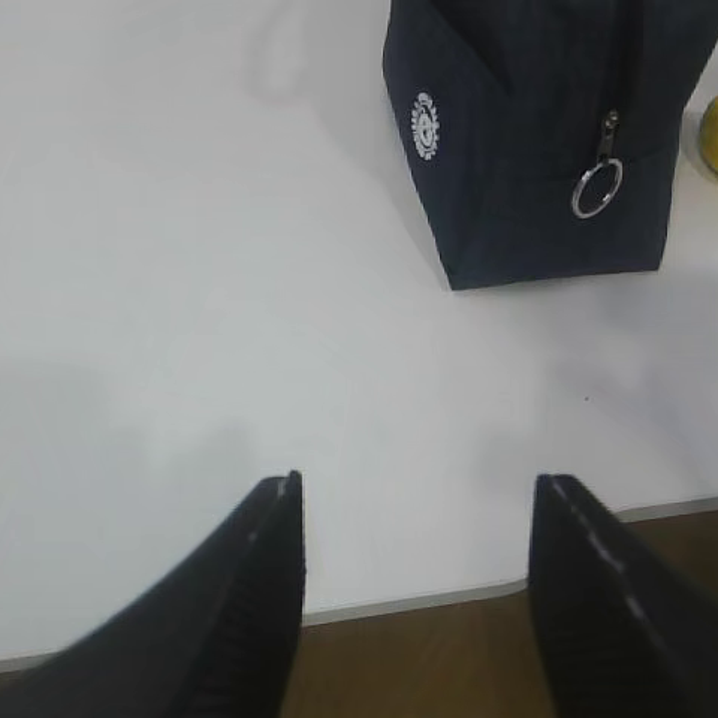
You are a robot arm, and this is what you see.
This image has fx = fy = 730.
Please report the left/right offset of the bag at (x=539, y=108) from the gripper. Answer in a sentence.
Answer:
It's 52 millimeters right.
How far past the fingertips, in the pointing direction, is the bag at (x=539, y=108)? Tell me briefly.
Answer:
219 millimeters or so.
how about the bag at (x=539, y=108), up or down from the gripper axis in the gripper cam? Answer in a sentence.
Answer:
Go up to aim at the bag at (x=539, y=108).
